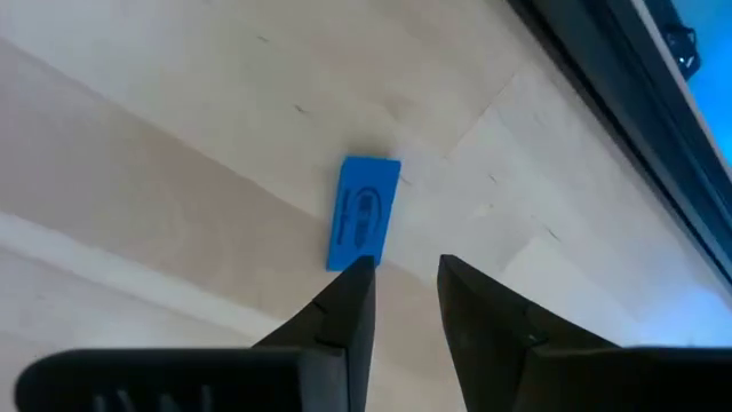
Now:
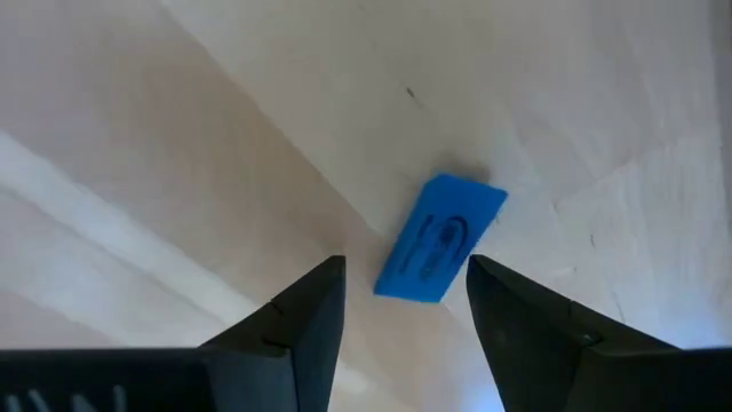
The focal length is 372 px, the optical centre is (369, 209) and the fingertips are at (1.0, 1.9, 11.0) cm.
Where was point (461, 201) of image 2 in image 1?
[367, 175]
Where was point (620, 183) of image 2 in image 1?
[488, 128]
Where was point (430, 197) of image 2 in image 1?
[344, 178]
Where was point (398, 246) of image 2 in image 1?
[334, 224]
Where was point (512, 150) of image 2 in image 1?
[391, 124]
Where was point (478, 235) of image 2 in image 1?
[390, 198]
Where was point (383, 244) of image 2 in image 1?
[324, 226]
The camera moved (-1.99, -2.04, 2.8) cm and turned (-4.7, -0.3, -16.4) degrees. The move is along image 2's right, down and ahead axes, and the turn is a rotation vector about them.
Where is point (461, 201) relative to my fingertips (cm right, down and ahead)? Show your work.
Match in image 1: (367, 175)
Lens distortion: small
Without the rotation = (367, 175) rotated by (4.7, 0.3, 16.4) degrees = (383, 145)
Shift in x = 383 − 461 = -78 px
Pixels from centre = 383 − 369 = 14 px
Depth = (focal length × move right − pixels from centre × move ahead) ÷ shift = (372 × (-1.99) − 14 × 2.8) ÷ (-78) = (-740.28 − 39.2) ÷ (-78) = -779.48 ÷ (-78) = 10.0 cm
Right of the camera = (x − centre x) × depth ÷ focal length = (461 − 369) × 10.0 ÷ 372 = 2.5 cm
Down from the camera = (y − centre y) × depth ÷ focal length = (201 − 209) × 10.0 ÷ 372 = -0.2 cm
From the fingertips = (right, down, depth) − fingertips = (2.5, -0.2, 10.0) − (1.0, 1.9, 11.0) = (1.5, -2.1, -1.0) cm
Would the fingertips close on that exact spot? no
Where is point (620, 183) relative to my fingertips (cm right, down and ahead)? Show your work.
Match in image 1: (488, 128)
Lens distortion: small
Without the rotation = (488, 128) rotated by (4.7, 0.3, 16.4) degrees = (515, 134)
Shift in x = 515 − 620 = -105 px
Pixels from centre = 515 − 369 = 146 px
Depth = (focal length × move right − pixels from centre × move ahead) ÷ shift = (372 × (-1.99) − 146 × 2.8) ÷ (-105) = (-740.28 − 408.8) ÷ (-105) = -1149.08 ÷ (-105) = 10.9 cm
Right of the camera = (x − centre x) × depth ÷ focal length = (620 − 369) × 10.9 ÷ 372 = 7.4 cm
Down from the camera = (y − centre y) × depth ÷ focal length = (183 − 209) × 10.9 ÷ 372 = -0.8 cm
From the fingertips = (right, down, depth) − fingertips = (7.4, -0.8, 10.9) − (1.0, 1.9, 11.0) = (6.4, -2.7, -0.1) cm
Would the fingertips close on that exact spot? no
